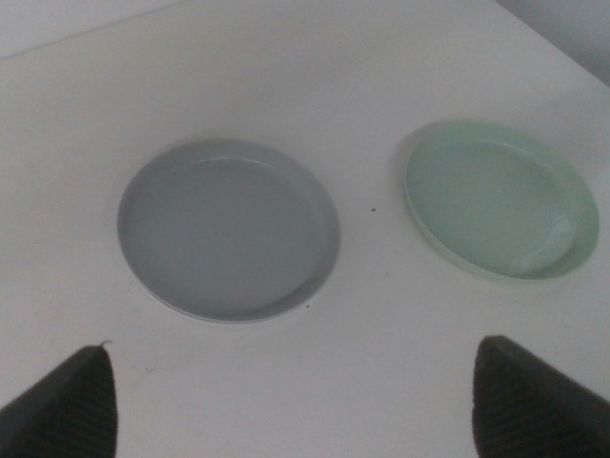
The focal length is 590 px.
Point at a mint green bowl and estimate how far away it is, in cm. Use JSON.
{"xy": [501, 197], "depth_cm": 56.9}
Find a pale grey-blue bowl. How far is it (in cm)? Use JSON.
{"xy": [226, 230], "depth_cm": 50.6}
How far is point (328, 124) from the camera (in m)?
0.604
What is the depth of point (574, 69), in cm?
70.1
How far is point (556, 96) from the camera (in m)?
0.668
